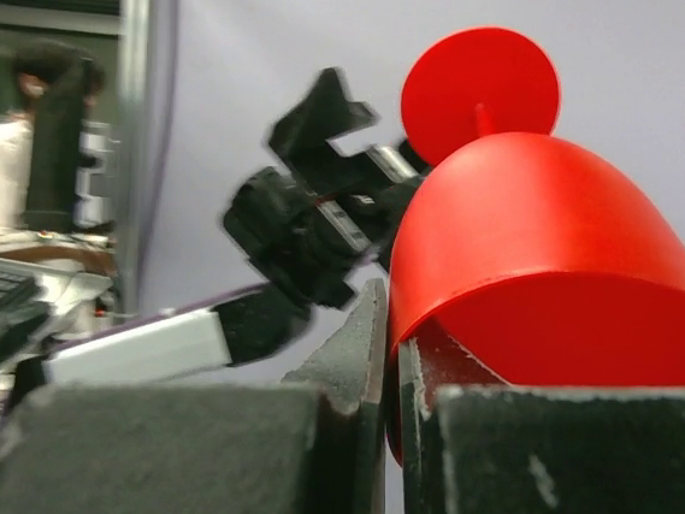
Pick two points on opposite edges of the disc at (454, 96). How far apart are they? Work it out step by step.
Real span ≈ 7.1 cm
Opposite edges: (400, 111), (554, 69)
Apparent span = √((554 - 400)² + (111 - 69)²) = 160 px
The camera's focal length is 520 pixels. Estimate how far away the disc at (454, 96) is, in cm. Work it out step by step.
Depth = focal length × real span / apparent span = 520 × 7.1 / 160 = 23.1 cm
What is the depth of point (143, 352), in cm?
47.0
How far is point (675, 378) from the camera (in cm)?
12.9
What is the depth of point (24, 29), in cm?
440.0
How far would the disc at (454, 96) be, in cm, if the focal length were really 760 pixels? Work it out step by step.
Depth = focal length × real span / apparent span = 760 × 7.1 / 160 = 33.7 cm
